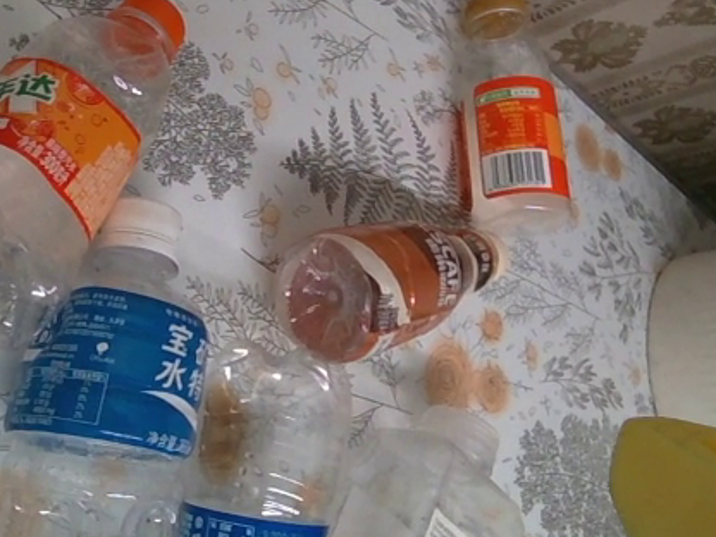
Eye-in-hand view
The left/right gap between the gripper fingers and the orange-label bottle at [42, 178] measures 2.9 in left.
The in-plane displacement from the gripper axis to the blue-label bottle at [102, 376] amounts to 2.1 in left and 2.5 in down.
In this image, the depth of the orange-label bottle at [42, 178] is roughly 8.1 in.
